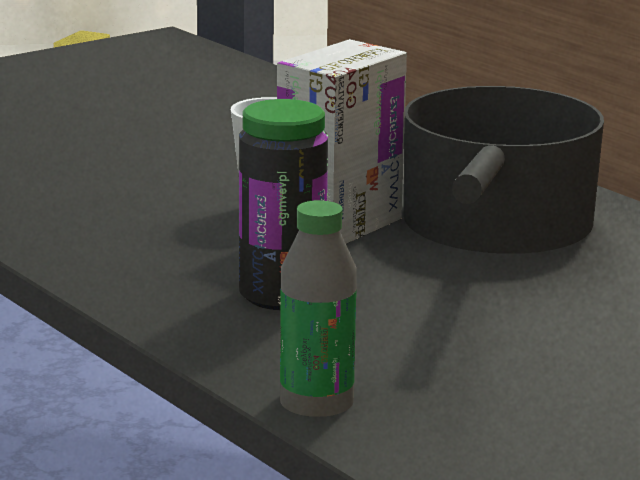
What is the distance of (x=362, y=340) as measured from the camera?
1.36 meters

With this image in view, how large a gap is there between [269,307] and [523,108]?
0.37 meters

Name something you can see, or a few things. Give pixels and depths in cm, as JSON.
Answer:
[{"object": "box", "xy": [356, 126], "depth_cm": 151.2}, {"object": "jar", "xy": [276, 188], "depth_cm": 136.9}]

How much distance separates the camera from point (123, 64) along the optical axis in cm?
203.6

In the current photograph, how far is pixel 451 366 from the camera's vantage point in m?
1.32

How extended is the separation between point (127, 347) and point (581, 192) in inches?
16.54

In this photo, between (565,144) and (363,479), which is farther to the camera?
(565,144)

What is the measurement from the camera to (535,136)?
1.65m

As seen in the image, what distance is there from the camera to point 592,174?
154.5cm

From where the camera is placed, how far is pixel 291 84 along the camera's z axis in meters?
1.50

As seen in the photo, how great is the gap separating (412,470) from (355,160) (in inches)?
16.04

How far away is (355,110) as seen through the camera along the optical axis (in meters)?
1.51

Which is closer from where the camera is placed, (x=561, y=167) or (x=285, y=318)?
(x=285, y=318)

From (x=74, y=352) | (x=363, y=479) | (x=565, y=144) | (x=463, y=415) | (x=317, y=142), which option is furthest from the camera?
(x=74, y=352)

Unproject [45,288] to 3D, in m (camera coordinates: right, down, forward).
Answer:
(-0.216, 0.038, 1.445)

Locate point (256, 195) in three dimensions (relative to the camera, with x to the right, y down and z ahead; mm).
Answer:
(-48, -33, 1377)

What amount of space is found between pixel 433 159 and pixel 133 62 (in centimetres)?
61.5

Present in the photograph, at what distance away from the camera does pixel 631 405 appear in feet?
4.16
